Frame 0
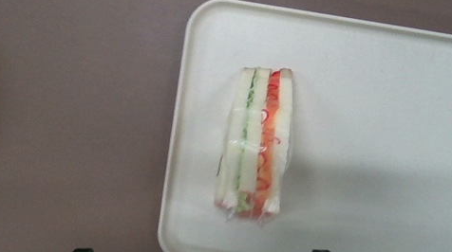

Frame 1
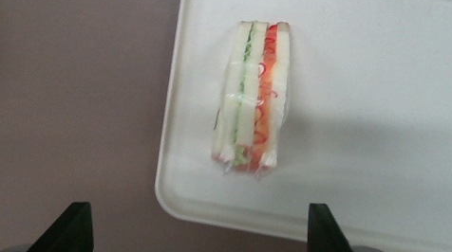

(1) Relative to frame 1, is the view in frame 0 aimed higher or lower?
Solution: Higher
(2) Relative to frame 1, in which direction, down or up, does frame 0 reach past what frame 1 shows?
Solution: Up
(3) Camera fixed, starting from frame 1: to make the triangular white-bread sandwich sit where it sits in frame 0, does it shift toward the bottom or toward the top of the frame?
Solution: Toward the bottom
